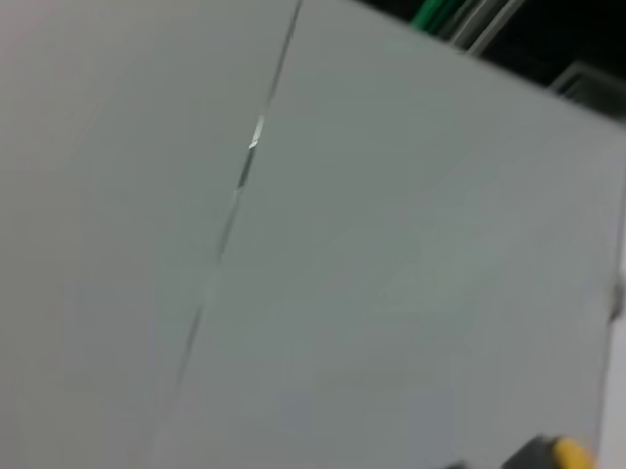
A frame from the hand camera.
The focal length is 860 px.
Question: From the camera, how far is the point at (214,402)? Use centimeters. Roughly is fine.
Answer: 68

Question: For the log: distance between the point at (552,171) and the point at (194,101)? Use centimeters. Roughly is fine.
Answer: 37

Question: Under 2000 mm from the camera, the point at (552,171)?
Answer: Yes.

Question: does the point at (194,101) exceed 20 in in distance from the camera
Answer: Yes.

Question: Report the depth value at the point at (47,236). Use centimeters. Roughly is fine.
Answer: 69

